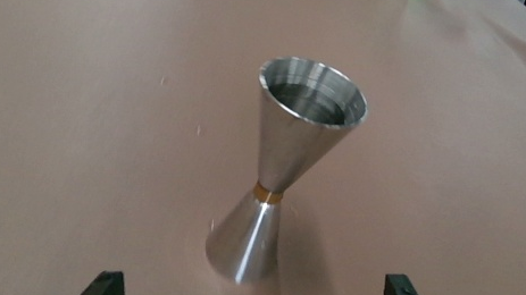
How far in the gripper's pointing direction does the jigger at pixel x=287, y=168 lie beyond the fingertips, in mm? around 35 mm
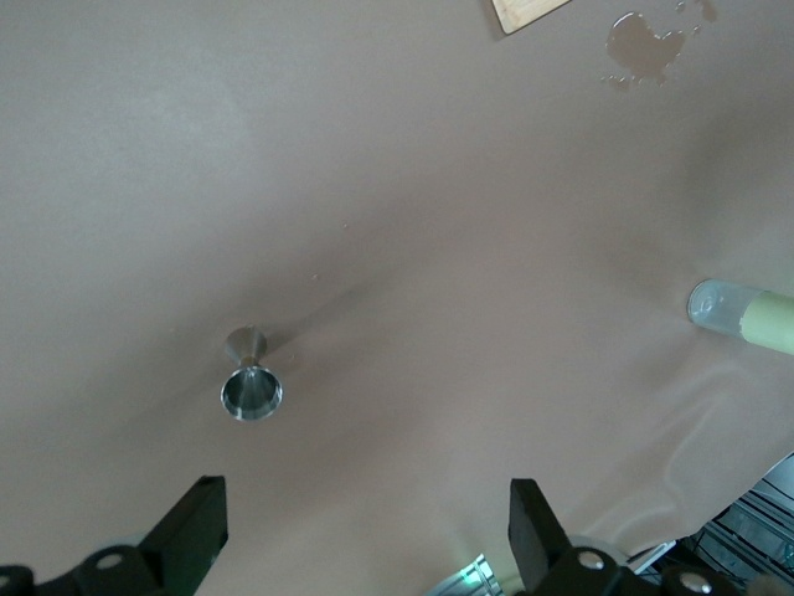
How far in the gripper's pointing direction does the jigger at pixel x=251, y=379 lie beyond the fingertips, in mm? around 270 mm
